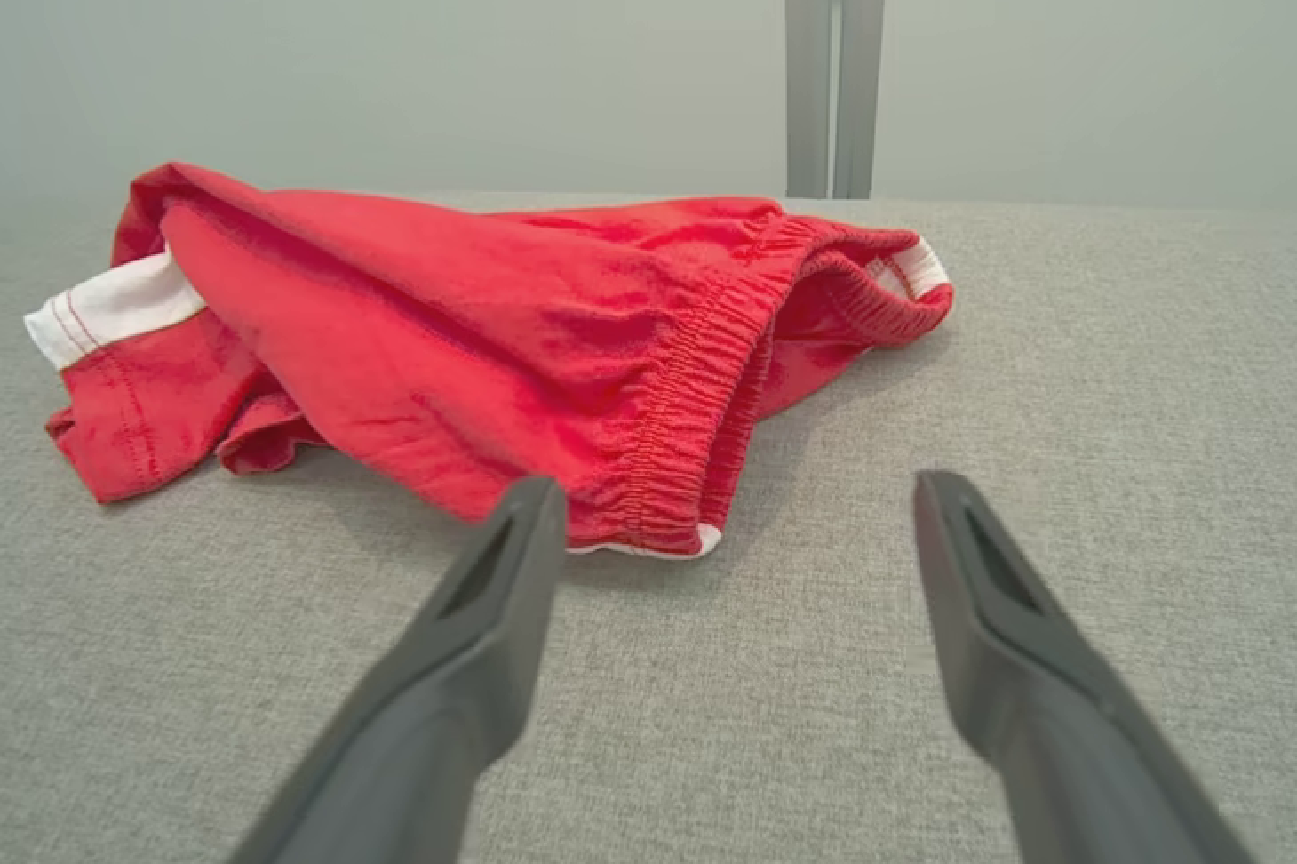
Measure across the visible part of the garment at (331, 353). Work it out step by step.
Actual span ≈ 27.0 cm
Opposite edges: (31, 335), (820, 384)
Apparent span = √((820 - 31)² + (384 - 335)²) = 791 px
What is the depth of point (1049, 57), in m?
0.68
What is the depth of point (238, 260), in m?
0.27
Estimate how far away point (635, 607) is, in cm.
23.4
